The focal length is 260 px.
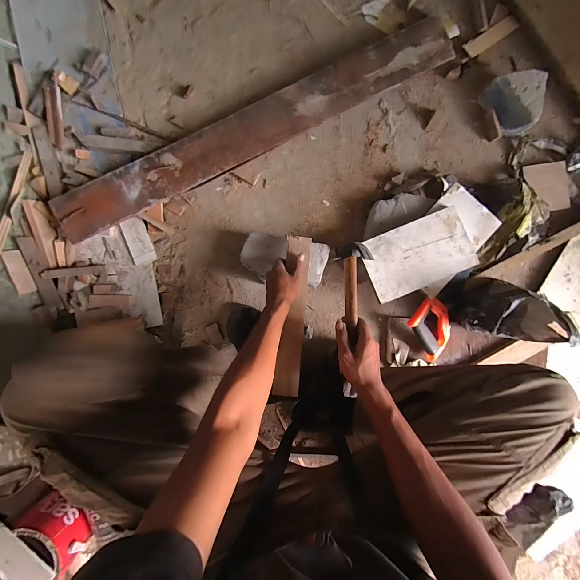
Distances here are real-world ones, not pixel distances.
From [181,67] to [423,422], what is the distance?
99.1 centimetres

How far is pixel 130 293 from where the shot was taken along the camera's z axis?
0.678 metres

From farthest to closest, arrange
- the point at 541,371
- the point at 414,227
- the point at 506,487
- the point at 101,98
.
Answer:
the point at 101,98 → the point at 414,227 → the point at 541,371 → the point at 506,487

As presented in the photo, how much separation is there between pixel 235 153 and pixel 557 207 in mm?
832

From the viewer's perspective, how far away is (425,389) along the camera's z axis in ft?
1.600

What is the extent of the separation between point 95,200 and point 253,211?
369 mm

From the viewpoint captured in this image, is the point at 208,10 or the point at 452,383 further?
the point at 208,10

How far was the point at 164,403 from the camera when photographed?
0.425m

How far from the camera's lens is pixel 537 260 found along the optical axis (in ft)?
2.258

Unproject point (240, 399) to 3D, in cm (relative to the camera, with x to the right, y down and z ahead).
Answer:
(-6.8, 14.9, 35.8)

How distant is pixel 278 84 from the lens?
69.8 centimetres

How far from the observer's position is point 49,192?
666 millimetres

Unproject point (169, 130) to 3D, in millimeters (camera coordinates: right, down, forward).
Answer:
(-311, -410, 677)

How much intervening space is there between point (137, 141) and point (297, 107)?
410 mm

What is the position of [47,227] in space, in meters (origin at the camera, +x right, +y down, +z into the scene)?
(-0.596, -0.154, 0.647)

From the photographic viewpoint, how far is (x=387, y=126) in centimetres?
70.5

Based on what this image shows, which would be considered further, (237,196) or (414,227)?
(237,196)

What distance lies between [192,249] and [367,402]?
21.62 inches

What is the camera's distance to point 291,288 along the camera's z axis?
541 mm

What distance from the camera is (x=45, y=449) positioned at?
316mm

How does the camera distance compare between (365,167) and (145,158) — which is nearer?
(145,158)

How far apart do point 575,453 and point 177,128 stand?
1376mm

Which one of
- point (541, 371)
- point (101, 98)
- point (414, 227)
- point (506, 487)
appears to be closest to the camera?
point (506, 487)
